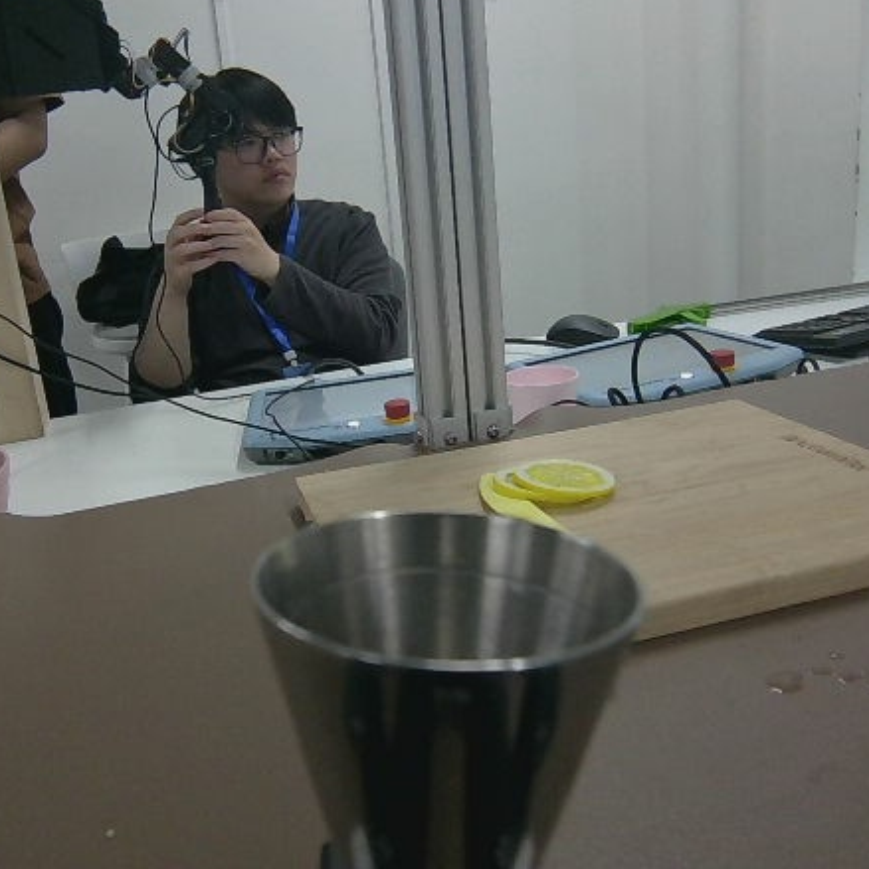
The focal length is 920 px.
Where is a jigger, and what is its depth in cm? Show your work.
Position in the image: (436, 751)
Opposite edges: (284, 690), (608, 690)
Size in the image = 608 − 284 = 324 px
True size ≈ 6.4 cm
Depth = focal length × true size / size in the image = 920 × 6.4 / 324 = 18.2 cm
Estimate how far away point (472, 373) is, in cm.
65.6
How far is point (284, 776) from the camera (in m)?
0.347
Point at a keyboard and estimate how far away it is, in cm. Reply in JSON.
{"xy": [840, 333], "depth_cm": 115.4}
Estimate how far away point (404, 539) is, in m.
0.219
